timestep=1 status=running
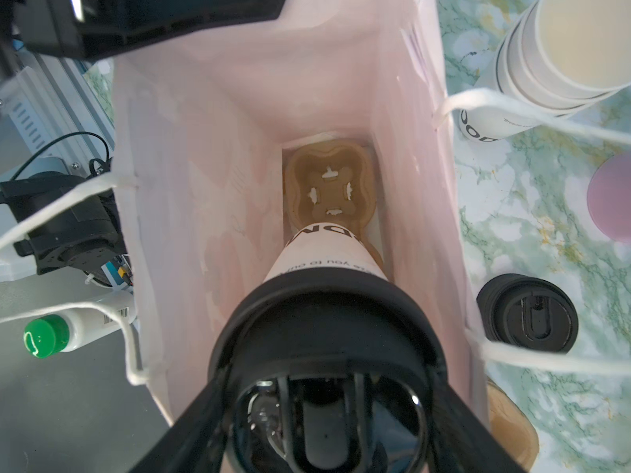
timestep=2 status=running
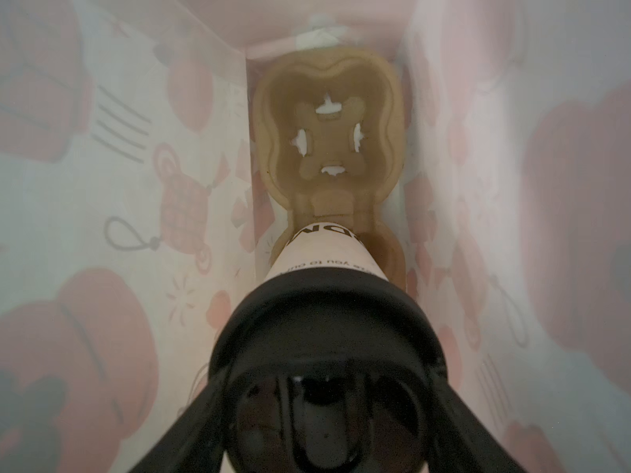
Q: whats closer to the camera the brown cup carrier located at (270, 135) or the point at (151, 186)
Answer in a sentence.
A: The closer one is the point at (151, 186).
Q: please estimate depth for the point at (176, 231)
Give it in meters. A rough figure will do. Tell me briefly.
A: Maybe 0.12 m.
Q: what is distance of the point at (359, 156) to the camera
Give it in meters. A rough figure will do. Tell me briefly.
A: Approximately 0.17 m.
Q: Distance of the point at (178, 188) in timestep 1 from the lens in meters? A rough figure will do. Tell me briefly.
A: 0.14 m from the camera.
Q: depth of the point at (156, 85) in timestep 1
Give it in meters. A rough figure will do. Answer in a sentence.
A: The depth is 0.13 m.
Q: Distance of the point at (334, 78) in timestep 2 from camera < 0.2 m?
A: yep
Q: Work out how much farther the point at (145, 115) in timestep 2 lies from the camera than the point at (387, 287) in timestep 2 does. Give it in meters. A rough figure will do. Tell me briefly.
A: Around 0.02 m deeper.
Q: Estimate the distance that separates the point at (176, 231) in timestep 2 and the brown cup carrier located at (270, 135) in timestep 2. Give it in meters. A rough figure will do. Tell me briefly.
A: 0.08 m or so.
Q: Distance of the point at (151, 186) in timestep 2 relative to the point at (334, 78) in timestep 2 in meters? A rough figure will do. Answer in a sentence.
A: It's about 0.11 m.
